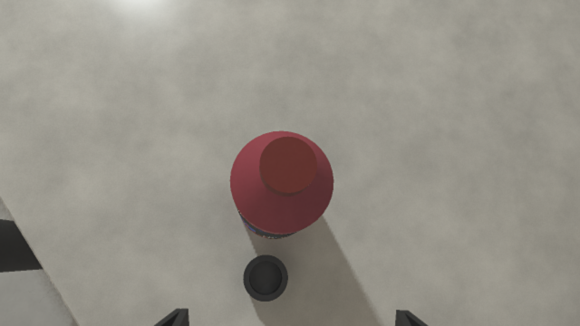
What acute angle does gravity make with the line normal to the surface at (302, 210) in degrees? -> 55
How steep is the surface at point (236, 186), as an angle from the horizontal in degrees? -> 55
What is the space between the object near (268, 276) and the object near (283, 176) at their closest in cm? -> 1.3
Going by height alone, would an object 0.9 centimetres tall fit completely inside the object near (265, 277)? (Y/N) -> Y
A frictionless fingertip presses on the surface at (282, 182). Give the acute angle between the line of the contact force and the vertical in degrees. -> 0
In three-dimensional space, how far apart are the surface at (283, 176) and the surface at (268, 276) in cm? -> 14.9
